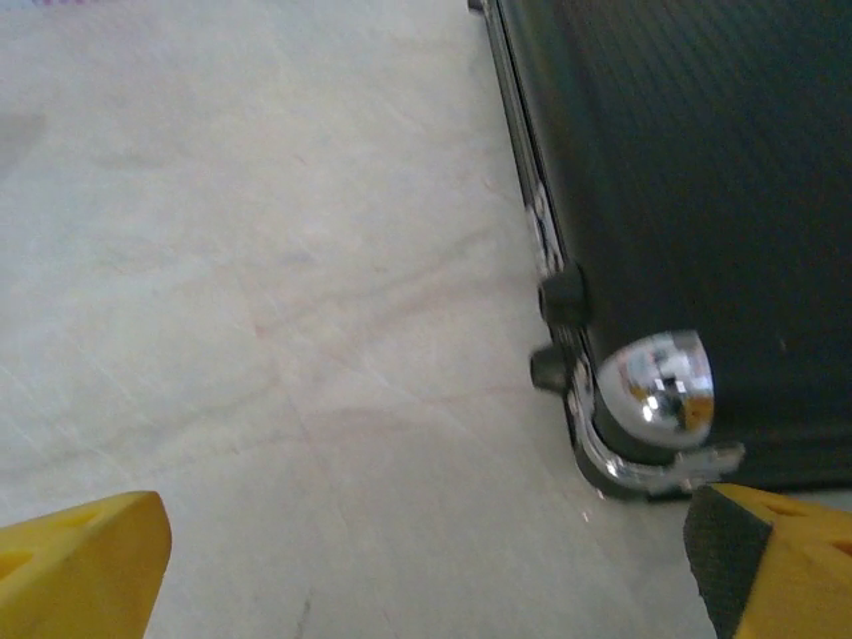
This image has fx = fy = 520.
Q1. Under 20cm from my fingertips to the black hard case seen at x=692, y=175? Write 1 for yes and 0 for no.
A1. 1

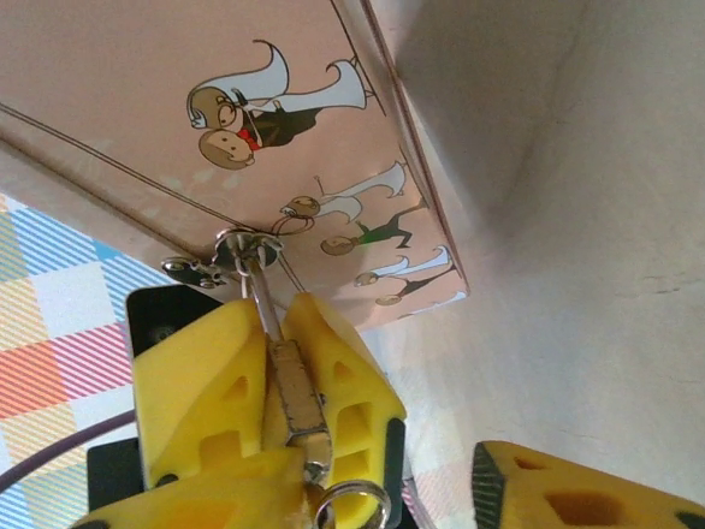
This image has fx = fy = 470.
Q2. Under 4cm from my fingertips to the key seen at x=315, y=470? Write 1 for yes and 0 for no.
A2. 1

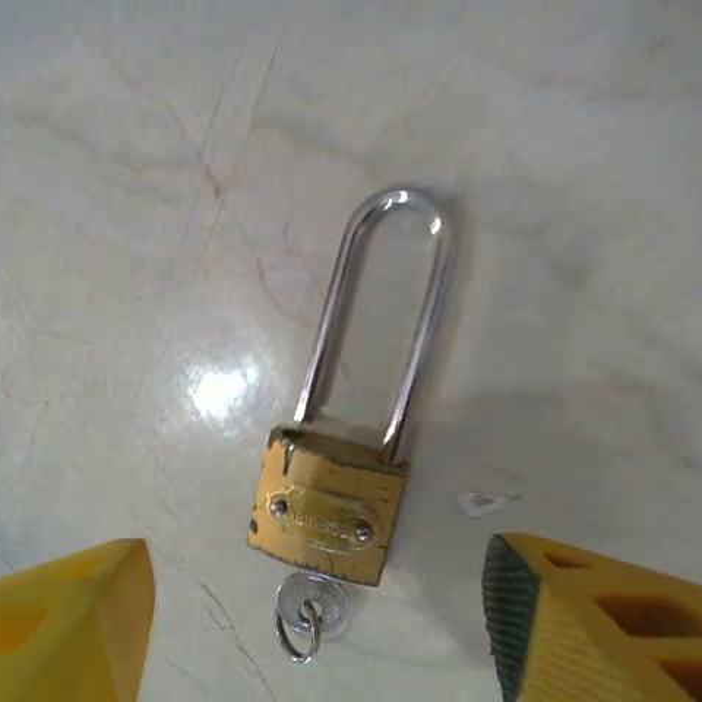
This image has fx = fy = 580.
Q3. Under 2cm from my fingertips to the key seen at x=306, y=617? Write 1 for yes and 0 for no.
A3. 0

